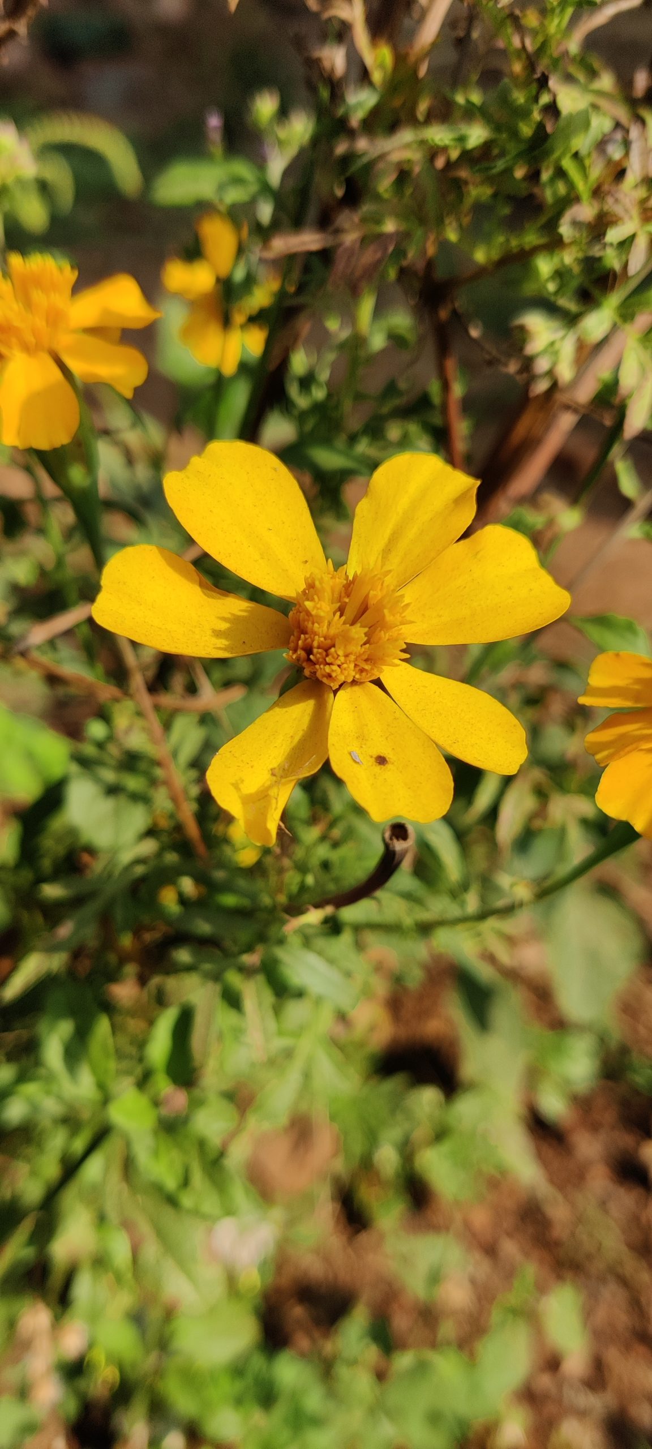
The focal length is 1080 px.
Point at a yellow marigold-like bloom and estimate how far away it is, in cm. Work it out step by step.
Location: (340, 629)
Edge pixels: (123, 551), (523, 733)
Span in the image = sqrt((523 - 123)^2 + (733 - 551)^2) = 439 px
Real span ≈ 4.4 cm
Depth = focal length * real span / span in the image = 1080 * 4.4 / 439 = 10.8 cm
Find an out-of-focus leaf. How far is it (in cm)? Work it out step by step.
Location: (590, 951)
Edge pixels: (588, 886), (591, 1022)
Span in the image = sqrt((591 - 588)^2 + (1022 - 886)^2) = 136 px
Real span ≈ 2.6 cm
Depth = focal length * real span / span in the image = 1080 * 2.6 / 136 = 20.6 cm
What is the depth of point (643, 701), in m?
0.109
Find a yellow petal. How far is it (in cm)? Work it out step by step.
Location: (181, 609)
Edge pixels: (102, 581), (286, 643)
Span in the image = sqrt((286 - 102)^2 + (643 - 581)^2) = 194 px
Real span ≈ 1.9 cm
Depth = focal length * real span / span in the image = 1080 * 1.9 / 194 = 10.6 cm
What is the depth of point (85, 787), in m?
0.156
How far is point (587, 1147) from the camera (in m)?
0.251
